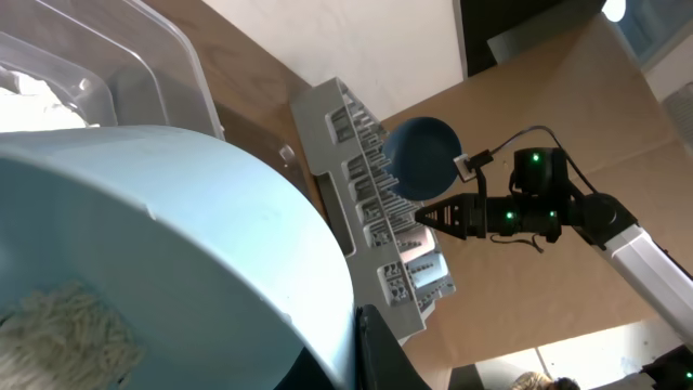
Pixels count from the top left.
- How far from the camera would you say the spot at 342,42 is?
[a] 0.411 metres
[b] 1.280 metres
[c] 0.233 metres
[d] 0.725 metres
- [d]
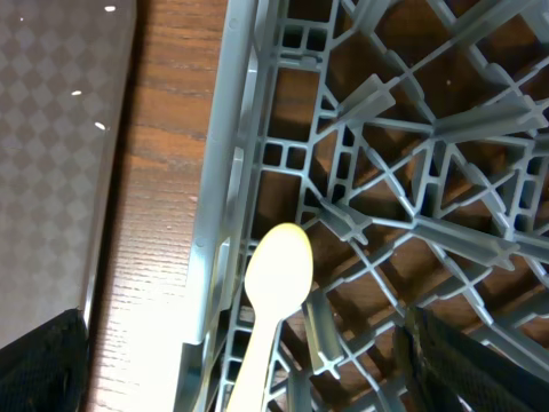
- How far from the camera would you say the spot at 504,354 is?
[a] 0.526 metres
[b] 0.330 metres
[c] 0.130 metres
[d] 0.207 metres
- [d]
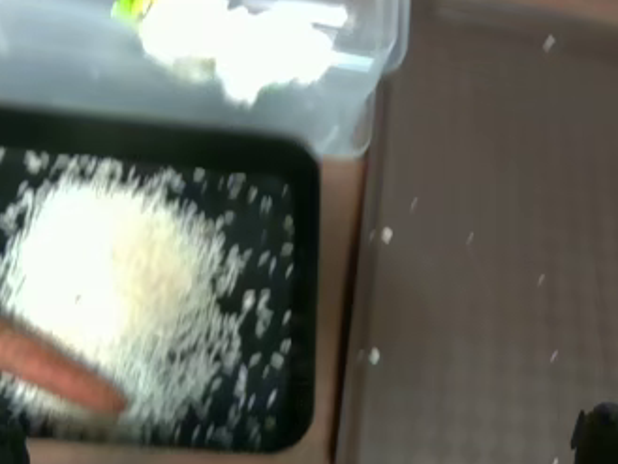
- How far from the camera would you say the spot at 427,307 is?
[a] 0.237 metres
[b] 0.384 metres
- [b]
